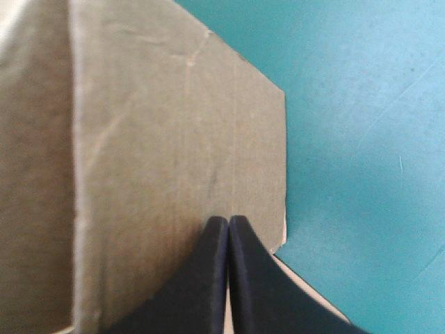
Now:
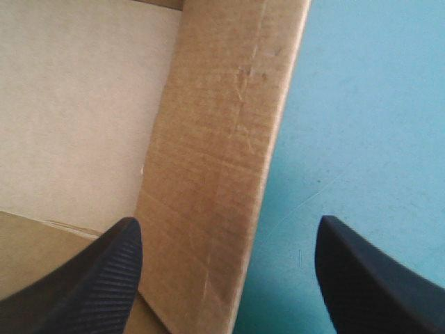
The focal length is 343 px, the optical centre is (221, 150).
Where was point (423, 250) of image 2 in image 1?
out of view
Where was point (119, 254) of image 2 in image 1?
on the gripper
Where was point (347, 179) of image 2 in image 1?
out of view
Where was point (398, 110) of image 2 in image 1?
out of view
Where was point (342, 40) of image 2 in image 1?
out of view
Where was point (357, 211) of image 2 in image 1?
out of view
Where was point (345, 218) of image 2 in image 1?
out of view
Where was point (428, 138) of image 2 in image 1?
out of view
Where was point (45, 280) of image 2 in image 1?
on the gripper
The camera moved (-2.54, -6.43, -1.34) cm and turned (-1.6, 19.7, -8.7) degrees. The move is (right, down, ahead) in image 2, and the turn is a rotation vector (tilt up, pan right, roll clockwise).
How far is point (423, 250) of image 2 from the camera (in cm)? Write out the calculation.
Same point in image 1: out of view, so can't triangulate
Depth by eye: about 24.4 cm
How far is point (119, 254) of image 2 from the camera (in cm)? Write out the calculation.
Same point in image 1: it moves with the camera, so can't triangulate
Depth by eye: about 9.7 cm
